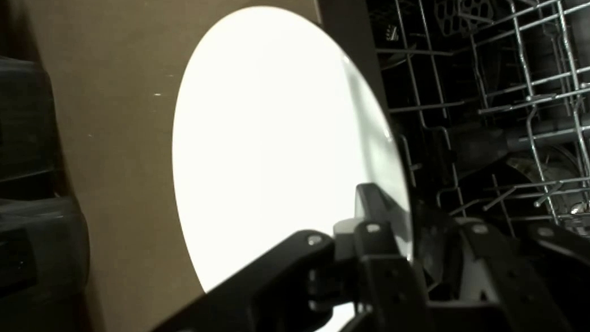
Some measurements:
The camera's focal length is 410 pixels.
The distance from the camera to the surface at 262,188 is 9.8 inches.
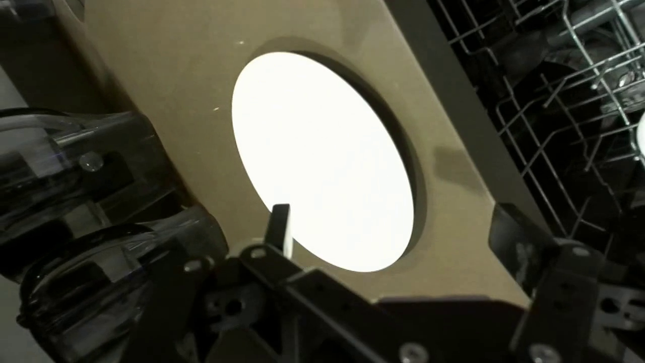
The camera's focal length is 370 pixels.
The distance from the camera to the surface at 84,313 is 18.8 inches.
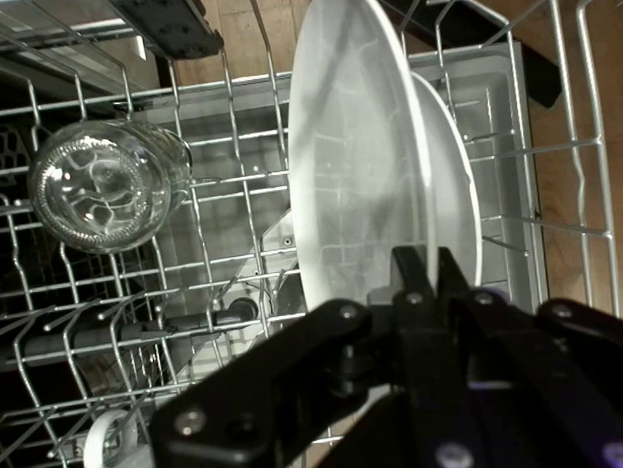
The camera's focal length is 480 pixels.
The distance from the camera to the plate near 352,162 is 9.9 inches.
